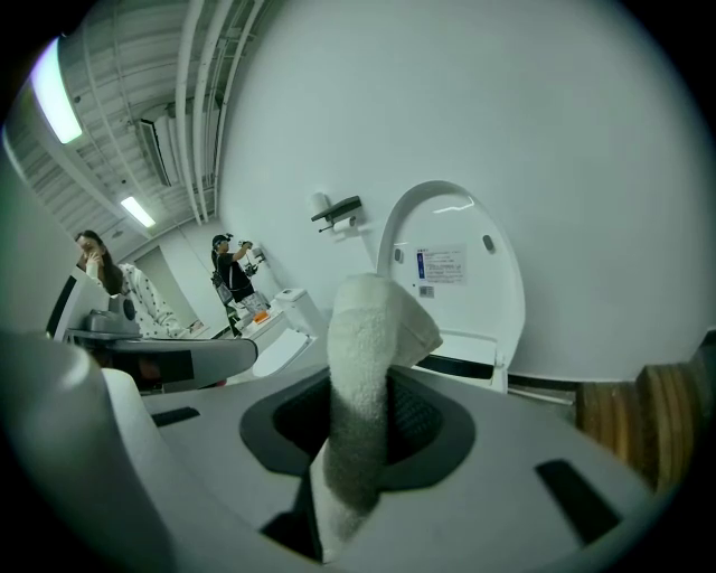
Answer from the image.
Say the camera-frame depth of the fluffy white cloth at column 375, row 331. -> Its depth is about 7.2 centimeters.
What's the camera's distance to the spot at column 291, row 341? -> Approximately 111.0 centimeters.
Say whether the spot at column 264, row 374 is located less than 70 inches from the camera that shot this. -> Yes.
